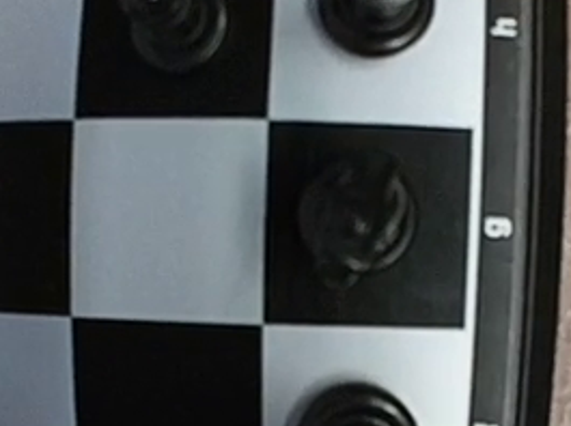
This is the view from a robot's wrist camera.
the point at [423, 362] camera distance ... 109 mm.
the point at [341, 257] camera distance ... 103 mm.
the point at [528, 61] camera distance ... 108 mm.
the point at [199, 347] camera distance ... 112 mm.
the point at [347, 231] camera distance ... 103 mm.
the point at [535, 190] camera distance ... 108 mm.
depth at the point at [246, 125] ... 111 mm.
